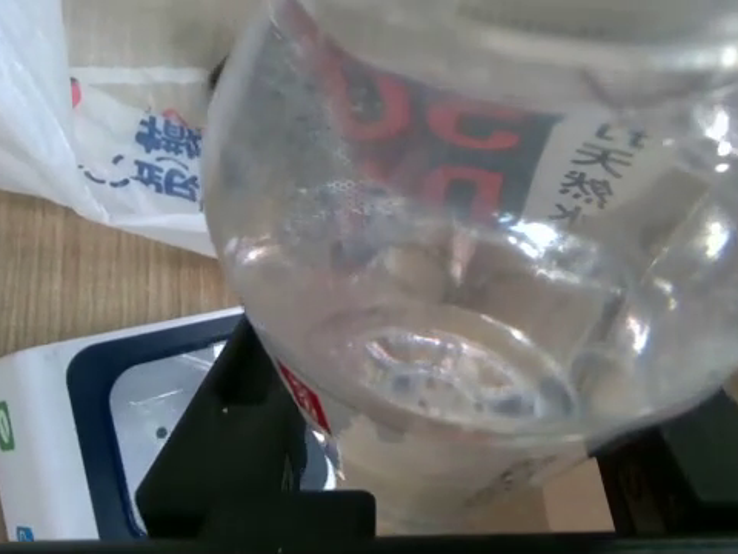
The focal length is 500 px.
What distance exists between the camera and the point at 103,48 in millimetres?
296

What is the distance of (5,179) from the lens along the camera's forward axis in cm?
22.4

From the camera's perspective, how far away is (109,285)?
0.257 metres

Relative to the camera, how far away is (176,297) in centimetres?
27.7

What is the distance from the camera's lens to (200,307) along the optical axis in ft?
0.937

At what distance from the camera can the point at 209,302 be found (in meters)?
0.289

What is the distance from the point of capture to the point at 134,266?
10.47 inches

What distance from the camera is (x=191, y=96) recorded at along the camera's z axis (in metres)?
0.324
